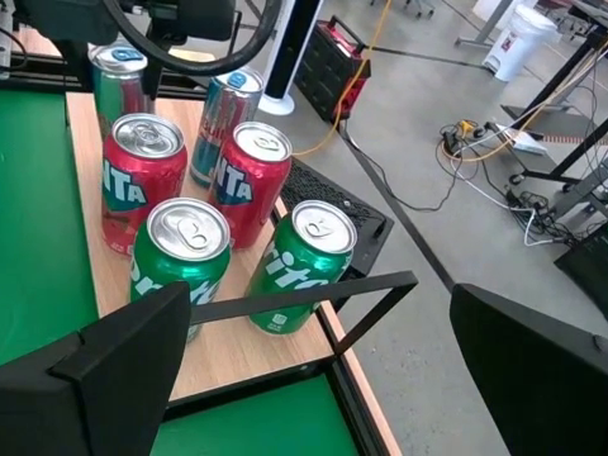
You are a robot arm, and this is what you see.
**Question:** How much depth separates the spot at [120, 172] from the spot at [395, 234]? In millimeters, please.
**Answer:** approximately 1755 mm

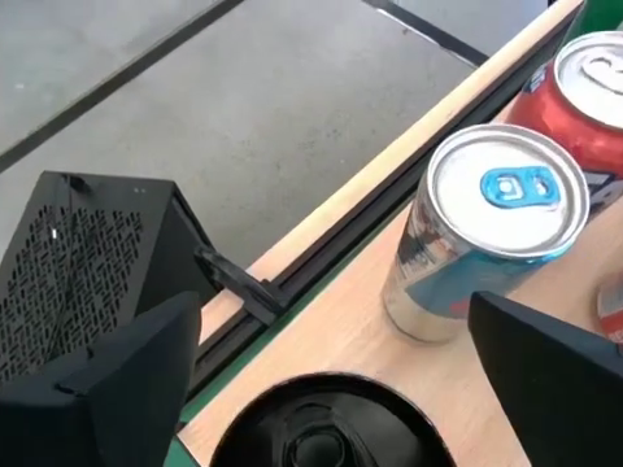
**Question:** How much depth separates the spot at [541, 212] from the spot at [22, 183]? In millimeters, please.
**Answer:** approximately 1244 mm

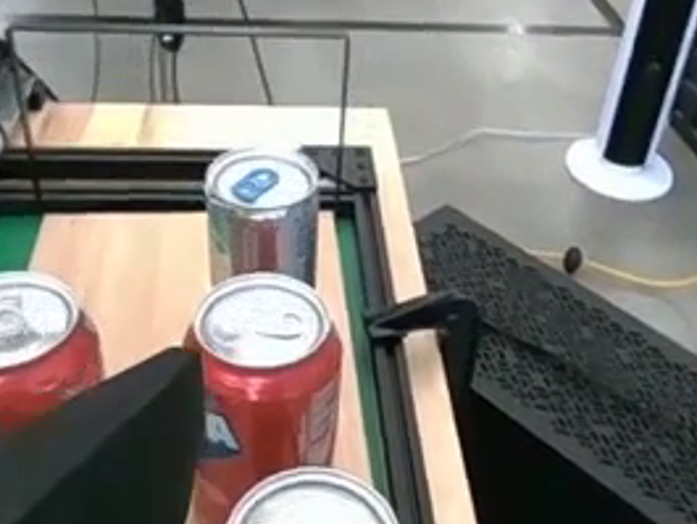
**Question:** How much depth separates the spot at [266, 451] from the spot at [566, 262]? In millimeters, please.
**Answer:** approximately 1701 mm

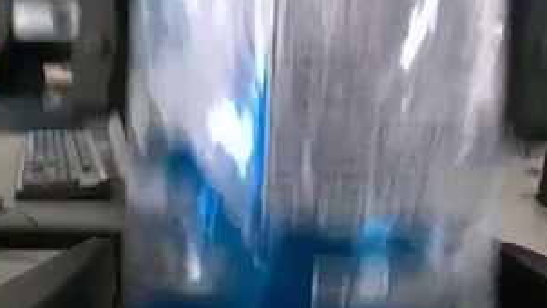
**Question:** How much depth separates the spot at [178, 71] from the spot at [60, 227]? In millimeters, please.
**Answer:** approximately 813 mm

